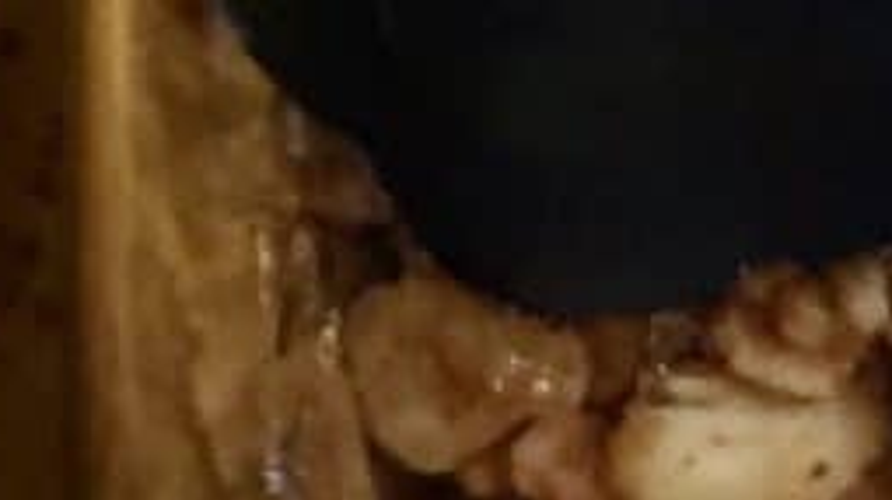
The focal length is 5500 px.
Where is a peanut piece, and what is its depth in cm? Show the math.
Pixel: (739, 452)
Edges: (610, 466), (890, 435)
Size in pixels = √((890 − 610)² + (466 − 435)²) = 282 px
True size ≈ 1.5 cm
Distance = focal length × true size ÷ size in pixels = 5500 × 1.5 ÷ 282 = 29.3 cm
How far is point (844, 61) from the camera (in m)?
0.285
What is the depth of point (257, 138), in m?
0.310
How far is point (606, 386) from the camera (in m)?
0.297
